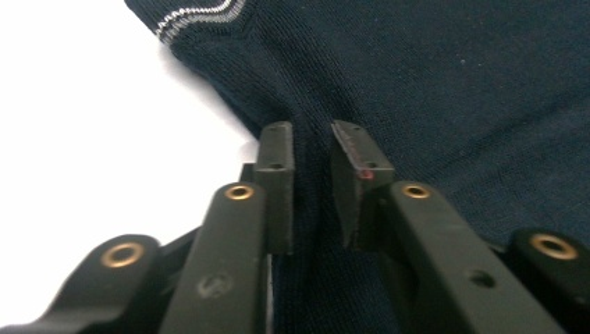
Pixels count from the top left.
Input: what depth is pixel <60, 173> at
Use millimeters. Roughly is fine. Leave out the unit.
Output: 106
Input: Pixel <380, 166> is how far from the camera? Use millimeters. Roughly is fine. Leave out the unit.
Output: 85
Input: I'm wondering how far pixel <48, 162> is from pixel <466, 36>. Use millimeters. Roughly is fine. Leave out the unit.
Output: 198
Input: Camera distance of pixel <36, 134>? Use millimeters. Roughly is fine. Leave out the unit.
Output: 110
